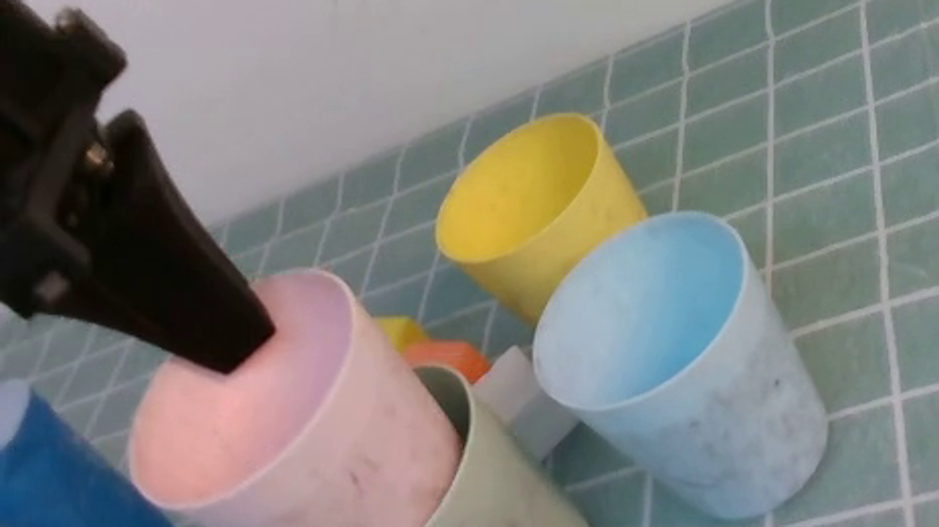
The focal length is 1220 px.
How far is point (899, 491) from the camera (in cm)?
40.2
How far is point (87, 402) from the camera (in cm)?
73.8
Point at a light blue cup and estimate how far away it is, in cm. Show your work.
Location: (661, 340)
Opposite edges: (606, 242), (742, 515)
Apparent span = sqrt((742 - 606)**2 + (515 - 242)**2) = 305 px
True span ~ 10.4 cm
Depth = focal length * true span / apparent span = 1220 * 10.4 / 305 = 41.6 cm
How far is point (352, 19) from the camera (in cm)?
69.8
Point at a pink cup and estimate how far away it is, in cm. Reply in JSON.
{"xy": [316, 455], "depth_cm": 34.0}
